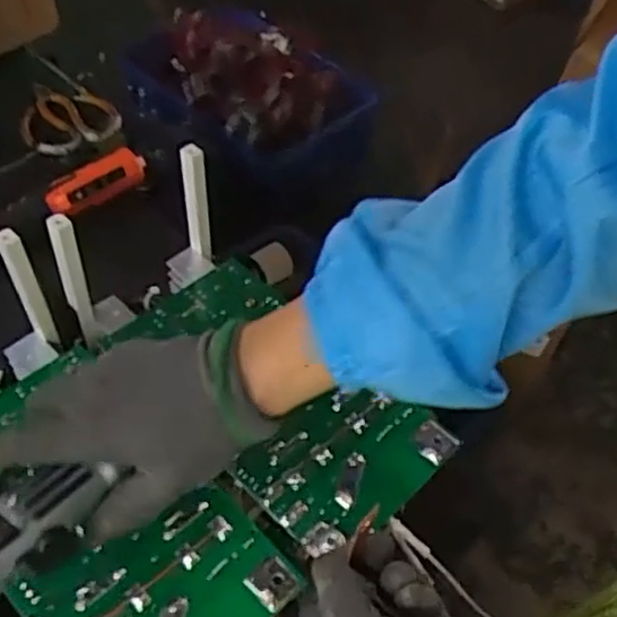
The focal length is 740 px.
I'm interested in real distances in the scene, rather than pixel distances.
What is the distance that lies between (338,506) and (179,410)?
0.412ft

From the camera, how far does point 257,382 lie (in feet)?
1.200

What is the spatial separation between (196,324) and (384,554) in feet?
0.701

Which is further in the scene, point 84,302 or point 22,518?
point 84,302

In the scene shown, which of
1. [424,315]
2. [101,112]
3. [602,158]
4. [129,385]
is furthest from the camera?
[101,112]

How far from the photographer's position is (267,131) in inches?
73.45

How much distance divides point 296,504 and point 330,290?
0.526 ft

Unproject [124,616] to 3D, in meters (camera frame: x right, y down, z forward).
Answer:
(-0.099, 0.167, 0.396)

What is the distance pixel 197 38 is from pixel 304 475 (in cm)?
185.4

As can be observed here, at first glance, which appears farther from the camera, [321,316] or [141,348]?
[141,348]

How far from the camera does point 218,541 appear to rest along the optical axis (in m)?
0.427

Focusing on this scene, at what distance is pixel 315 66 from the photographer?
78.62 inches

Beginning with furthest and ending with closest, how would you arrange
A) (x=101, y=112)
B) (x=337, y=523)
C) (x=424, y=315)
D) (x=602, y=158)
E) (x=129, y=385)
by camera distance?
(x=101, y=112) > (x=337, y=523) > (x=129, y=385) > (x=424, y=315) > (x=602, y=158)

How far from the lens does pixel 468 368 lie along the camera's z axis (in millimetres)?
345

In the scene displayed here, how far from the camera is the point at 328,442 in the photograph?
473 mm

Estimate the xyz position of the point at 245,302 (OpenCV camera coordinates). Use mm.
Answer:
(-46, -4, 544)

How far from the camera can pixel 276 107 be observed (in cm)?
182.6

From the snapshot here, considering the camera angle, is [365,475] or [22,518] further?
[365,475]

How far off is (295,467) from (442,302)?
6.98 inches

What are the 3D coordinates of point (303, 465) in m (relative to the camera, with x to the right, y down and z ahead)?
(-0.003, 0.098, 0.459)

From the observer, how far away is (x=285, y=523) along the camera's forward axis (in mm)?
434

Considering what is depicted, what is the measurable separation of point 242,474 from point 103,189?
0.410m

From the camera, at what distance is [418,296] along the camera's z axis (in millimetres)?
334
